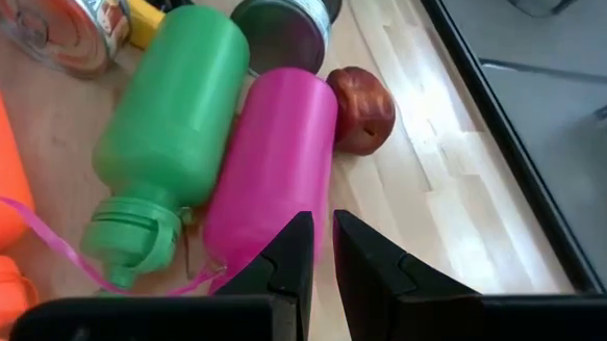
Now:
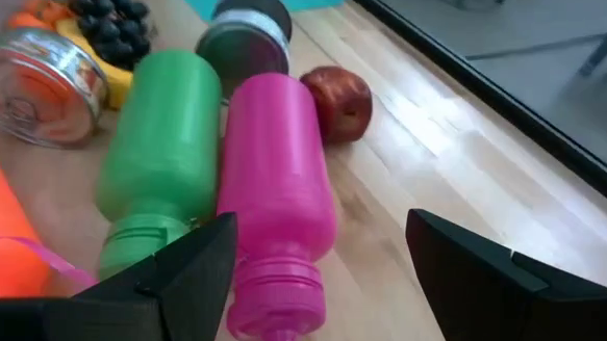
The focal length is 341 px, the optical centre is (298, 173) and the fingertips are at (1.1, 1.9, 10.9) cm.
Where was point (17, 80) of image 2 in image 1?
out of view
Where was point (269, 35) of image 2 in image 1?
[313, 21]
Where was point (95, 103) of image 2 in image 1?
[113, 42]
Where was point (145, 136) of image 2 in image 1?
[159, 113]
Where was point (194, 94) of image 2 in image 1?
[217, 71]
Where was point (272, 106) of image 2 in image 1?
[294, 112]
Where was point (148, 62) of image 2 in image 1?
[180, 15]
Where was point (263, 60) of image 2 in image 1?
[300, 41]
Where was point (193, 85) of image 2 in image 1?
[218, 60]
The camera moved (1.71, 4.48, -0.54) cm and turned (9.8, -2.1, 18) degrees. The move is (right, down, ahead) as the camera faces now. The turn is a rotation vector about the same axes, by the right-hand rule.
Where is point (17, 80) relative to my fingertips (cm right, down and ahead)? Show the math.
Same point in image 1: out of view, so can't triangulate
Depth ≈ 23.2 cm
Right of the camera ≈ -19.4 cm
Down from the camera ≈ -6.4 cm
From the fingertips = (right, down, depth) - fingertips = (-19.4, -6.4, 23.2) - (1.1, 1.9, 10.9) = (-20.5, -8.3, 12.3) cm
Is that point where the fingertips would close? no
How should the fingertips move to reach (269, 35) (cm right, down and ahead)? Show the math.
Same point in image 1: (313, 21)
Lens distortion: small
Corrected for the turn = (313, 21) rotated by (-9.8, 2.1, -18) degrees = (288, 86)
Shift in y = 86 - 35 = 51 px
Pixels from centre = 86 - 173 = -87 px
Depth = (focal length * move down - pixels from centre * move ahead) / shift = (341 * 4.48 - (-87) * (-0.54)) / 51 = (1527.68 - 46.98) / 51 = 1480.7 / 51 = 29.0 cm
Right of the camera = (x - centre x) * depth / focal length = (269 - 298) * 29.0 / 341 = -2.5 cm
Down from the camera = (y - centre y) * depth / focal length = (35 - 173) * 29.0 / 341 = -11.7 cm
From the fingertips = (right, down, depth) - fingertips = (-2.5, -11.7, 29.0) - (1.1, 1.9, 10.9) = (-3.6, -13.6, 18.1) cm
Is that point where the fingertips would close? no
